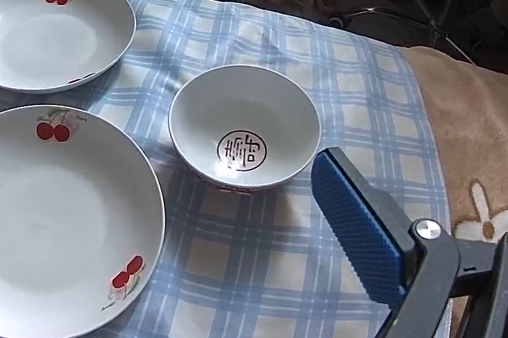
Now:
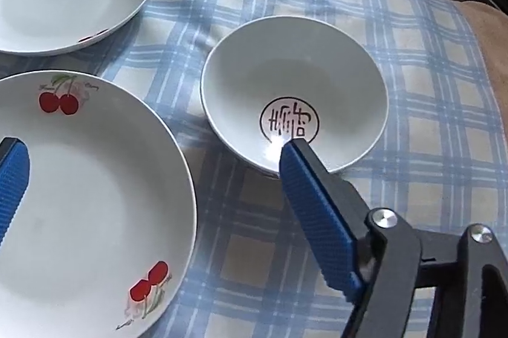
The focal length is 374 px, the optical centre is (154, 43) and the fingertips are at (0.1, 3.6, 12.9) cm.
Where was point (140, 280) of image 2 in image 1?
[120, 271]
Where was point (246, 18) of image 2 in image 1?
[208, 66]
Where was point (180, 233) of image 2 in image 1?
[152, 235]
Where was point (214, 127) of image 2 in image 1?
[181, 153]
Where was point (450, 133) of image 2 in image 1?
[384, 159]
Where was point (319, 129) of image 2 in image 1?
[266, 156]
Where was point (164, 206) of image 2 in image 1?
[140, 214]
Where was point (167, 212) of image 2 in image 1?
[142, 218]
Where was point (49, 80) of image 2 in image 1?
[46, 113]
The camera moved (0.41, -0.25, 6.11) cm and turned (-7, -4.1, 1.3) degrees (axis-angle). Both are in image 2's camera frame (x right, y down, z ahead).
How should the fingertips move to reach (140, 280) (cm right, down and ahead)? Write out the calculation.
Match in image 1: (120, 271)
Lens distortion: large, but it has little effect on this depth
With the camera's turn undone = (120, 271) rotated by (7, 4.1, -1.3) degrees = (153, 212)
Shift in y = 212 - 280 = -68 px
Pixels from centre = 212 - 43 = 169 px
Depth = (focal length * move down - pixels from centre * move ahead) / shift = (374 * (-0.25) - 169 * 6.11) / (-68) = (-93.5 - 1032.59) / (-68) = -1126.09 / (-68) = 16.6 cm
Right of the camera: about -0.8 cm
Down from the camera: about 12.4 cm
Offset = (right, down, depth) - fingertips = (-0.8, 12.4, 16.6) - (0.1, 3.6, 12.9) = (-0.9, 8.8, 3.7) cm
Between the fingers? no
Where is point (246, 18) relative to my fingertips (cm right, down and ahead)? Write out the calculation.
Match in image 1: (208, 66)
Lens distortion: too large to triangulate
Depth: about 29.4 cm
Right of the camera: about 7.4 cm
Down from the camera: about -2.0 cm
Offset = (right, down, depth) - fingertips = (7.4, -2.0, 29.4) - (0.1, 3.6, 12.9) = (7.3, -5.6, 16.5) cm
Between the fingers? no
